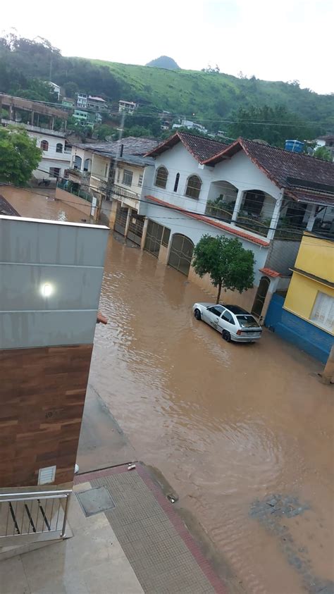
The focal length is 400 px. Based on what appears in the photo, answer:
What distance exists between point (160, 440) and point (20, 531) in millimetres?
4123

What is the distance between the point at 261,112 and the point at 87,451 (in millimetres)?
59715

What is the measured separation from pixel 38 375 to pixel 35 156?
99.2 ft

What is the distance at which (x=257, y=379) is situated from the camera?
1292 centimetres

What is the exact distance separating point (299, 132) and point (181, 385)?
2189 inches

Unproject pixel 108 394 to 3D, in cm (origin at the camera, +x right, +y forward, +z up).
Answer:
(-155, 1065, -261)

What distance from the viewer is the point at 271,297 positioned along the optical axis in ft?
55.8

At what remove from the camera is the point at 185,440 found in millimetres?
9547

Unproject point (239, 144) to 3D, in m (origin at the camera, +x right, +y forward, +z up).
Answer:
(3.30, 18.27, 6.99)

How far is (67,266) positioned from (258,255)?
13.6 meters

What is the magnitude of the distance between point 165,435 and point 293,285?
354 inches

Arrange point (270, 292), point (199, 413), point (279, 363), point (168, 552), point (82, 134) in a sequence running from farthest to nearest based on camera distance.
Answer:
point (82, 134)
point (270, 292)
point (279, 363)
point (199, 413)
point (168, 552)

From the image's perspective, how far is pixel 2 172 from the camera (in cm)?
3083

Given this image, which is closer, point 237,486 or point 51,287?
point 51,287

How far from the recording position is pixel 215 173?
804 inches

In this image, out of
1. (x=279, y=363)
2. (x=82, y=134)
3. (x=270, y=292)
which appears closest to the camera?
(x=279, y=363)

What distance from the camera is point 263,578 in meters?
6.59

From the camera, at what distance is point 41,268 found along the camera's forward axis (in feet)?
15.9

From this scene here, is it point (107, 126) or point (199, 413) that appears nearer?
point (199, 413)

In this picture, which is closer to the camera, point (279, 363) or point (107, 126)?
point (279, 363)

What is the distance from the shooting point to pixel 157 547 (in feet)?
21.6

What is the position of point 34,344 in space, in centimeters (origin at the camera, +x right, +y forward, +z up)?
(-171, 515, -61)

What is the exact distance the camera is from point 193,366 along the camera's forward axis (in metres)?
13.0
